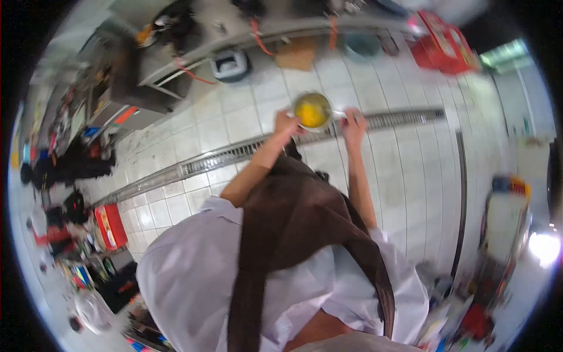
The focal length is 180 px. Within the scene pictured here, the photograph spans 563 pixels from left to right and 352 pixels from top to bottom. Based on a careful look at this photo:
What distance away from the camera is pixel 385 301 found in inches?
6.13

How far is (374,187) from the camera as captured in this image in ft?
4.966

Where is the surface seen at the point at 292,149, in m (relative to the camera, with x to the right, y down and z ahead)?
(0.055, -0.282, 1.519)

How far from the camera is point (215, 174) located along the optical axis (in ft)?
5.128

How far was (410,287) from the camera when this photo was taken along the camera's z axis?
0.171 metres

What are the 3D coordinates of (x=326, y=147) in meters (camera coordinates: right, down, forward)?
(0.350, -0.308, 1.514)

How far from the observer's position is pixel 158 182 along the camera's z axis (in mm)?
1601

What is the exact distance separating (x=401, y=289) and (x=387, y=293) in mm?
27

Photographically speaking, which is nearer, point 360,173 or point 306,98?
point 360,173

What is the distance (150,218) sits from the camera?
1671 mm

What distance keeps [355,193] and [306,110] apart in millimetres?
307

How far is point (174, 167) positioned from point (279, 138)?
5.170 feet

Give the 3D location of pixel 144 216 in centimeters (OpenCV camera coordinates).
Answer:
(-170.5, 40.8, 165.0)

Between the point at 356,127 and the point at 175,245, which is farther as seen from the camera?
the point at 356,127

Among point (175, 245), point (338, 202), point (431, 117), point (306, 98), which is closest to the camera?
point (175, 245)

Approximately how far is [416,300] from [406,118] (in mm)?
1822

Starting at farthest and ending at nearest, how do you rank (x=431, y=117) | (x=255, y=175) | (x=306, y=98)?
1. (x=431, y=117)
2. (x=306, y=98)
3. (x=255, y=175)

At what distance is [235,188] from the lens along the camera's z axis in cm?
41.9

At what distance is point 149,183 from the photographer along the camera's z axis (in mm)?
1621

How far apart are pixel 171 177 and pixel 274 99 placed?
129.8 centimetres

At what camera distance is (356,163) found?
47.8cm

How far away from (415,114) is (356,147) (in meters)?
1.596
